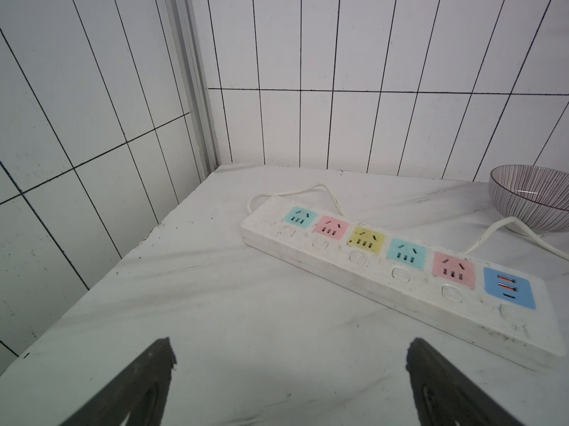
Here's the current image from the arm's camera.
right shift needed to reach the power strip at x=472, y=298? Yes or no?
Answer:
yes
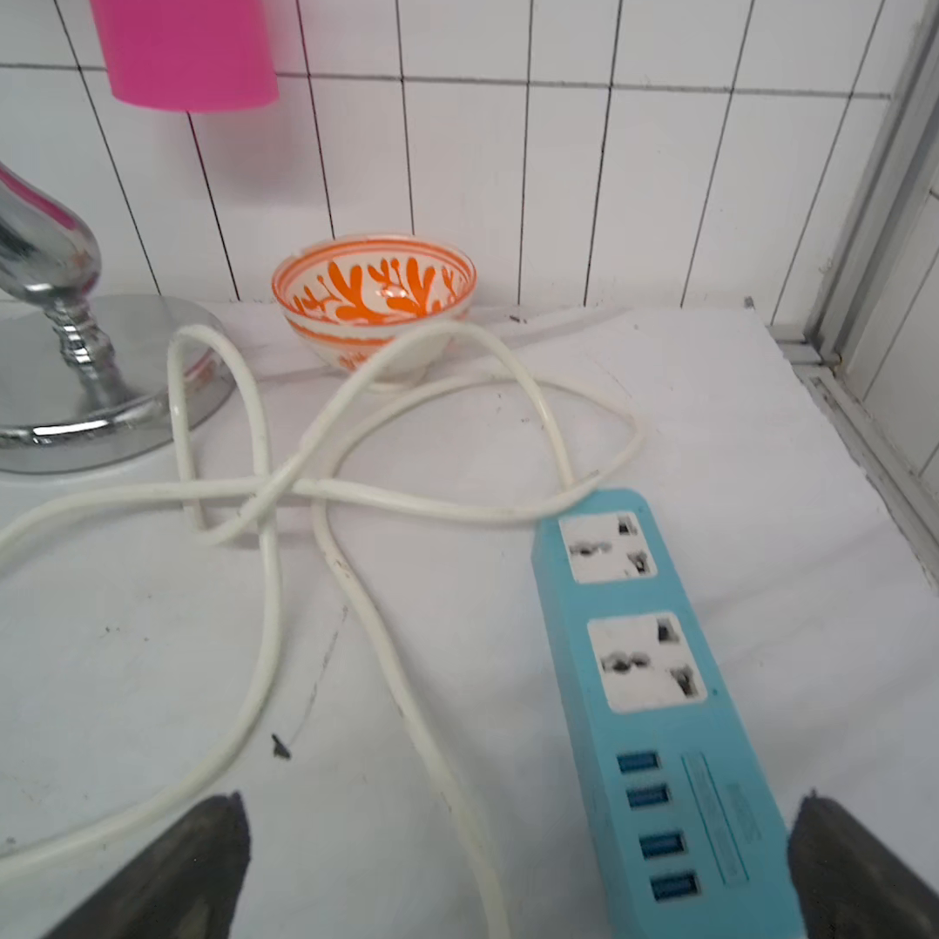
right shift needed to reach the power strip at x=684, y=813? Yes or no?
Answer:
yes
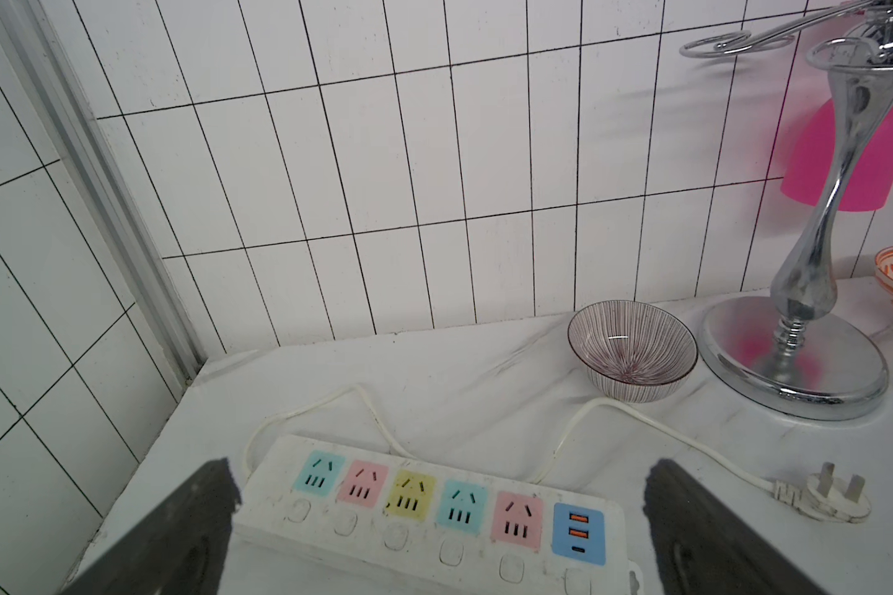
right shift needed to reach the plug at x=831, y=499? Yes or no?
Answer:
yes
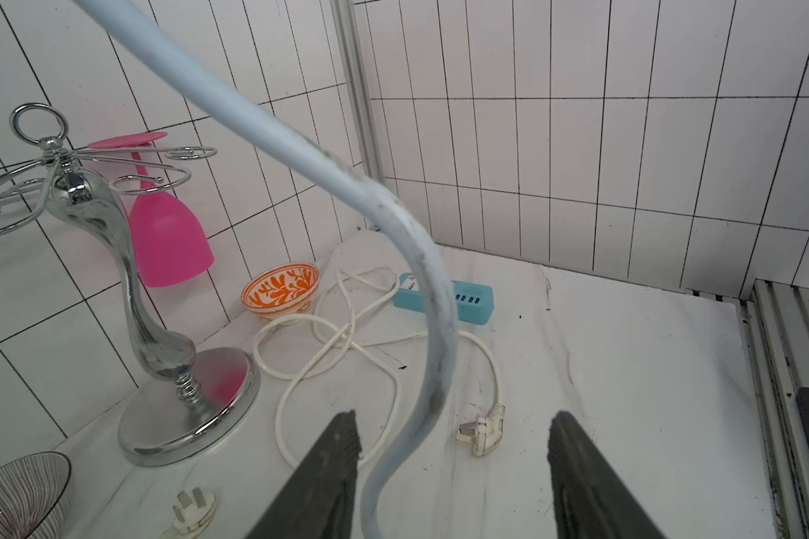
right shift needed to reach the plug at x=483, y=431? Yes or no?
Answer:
yes
